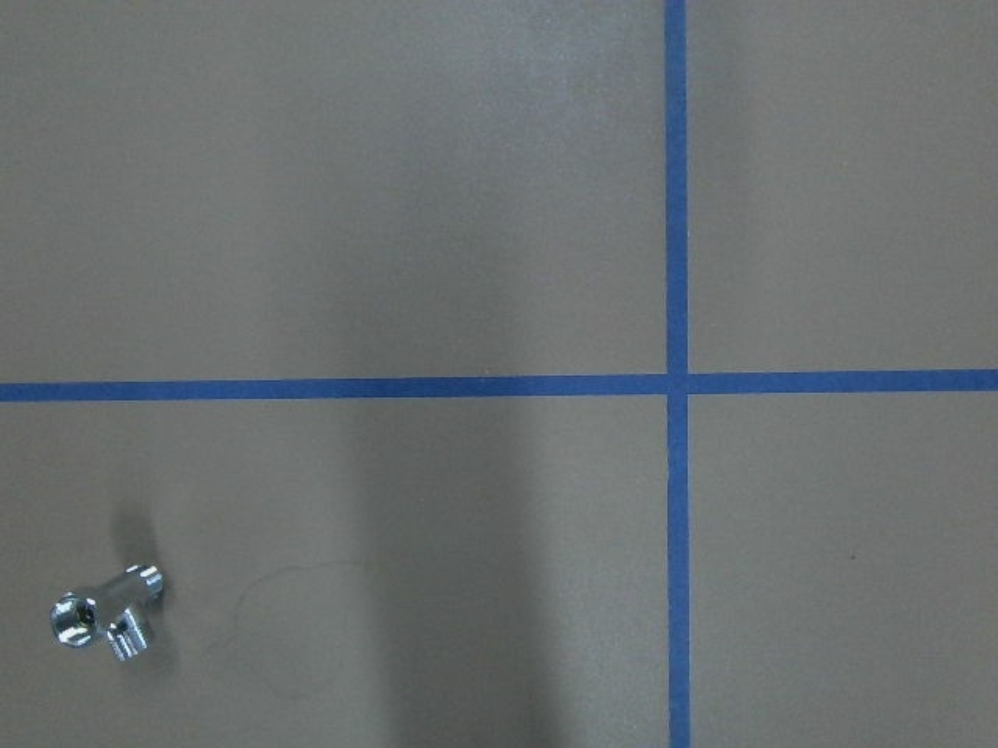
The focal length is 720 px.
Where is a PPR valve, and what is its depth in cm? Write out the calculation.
Location: (105, 611)
Edge pixels: (62, 596), (146, 614)
Size in the image = √((146 − 62)² + (614 − 596)²) = 86 px
Actual size ≈ 4.0 cm
Distance from the camera = focal length × actual size / size in the image = 720 × 4.0 / 86 = 33.5 cm
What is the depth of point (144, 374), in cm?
37.9
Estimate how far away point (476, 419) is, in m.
0.362
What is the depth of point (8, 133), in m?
0.383
